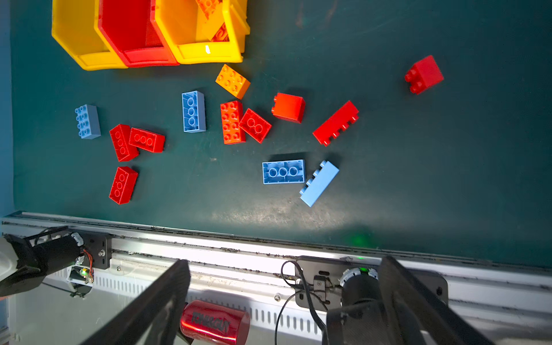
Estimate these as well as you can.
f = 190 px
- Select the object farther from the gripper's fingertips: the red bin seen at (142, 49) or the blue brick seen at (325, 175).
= red bin
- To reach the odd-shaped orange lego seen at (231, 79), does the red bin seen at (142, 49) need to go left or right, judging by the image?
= right
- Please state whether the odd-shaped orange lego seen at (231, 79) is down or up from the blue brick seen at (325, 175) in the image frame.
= up
